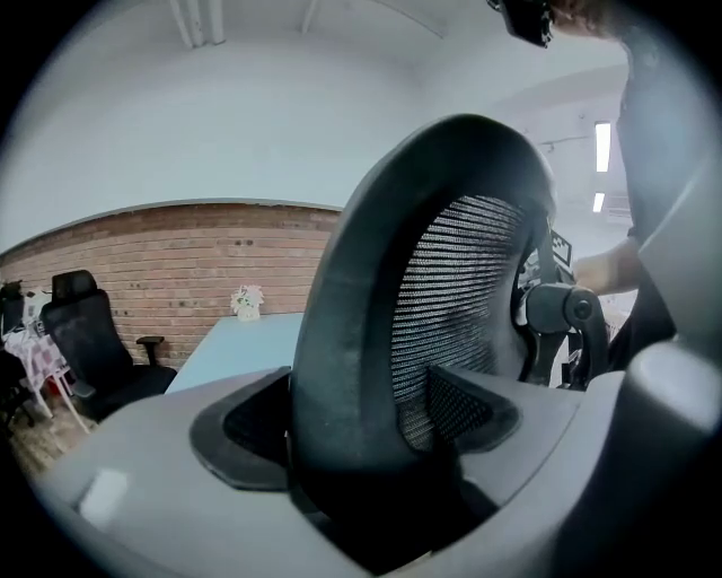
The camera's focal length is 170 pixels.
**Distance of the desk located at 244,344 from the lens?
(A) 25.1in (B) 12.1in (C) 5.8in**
A

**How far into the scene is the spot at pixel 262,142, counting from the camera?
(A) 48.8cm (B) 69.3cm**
B

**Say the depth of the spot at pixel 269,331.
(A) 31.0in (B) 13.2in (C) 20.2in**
A

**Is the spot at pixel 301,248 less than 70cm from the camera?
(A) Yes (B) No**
B

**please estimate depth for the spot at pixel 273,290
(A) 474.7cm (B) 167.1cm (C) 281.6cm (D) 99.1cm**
D

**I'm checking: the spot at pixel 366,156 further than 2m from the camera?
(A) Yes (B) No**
B

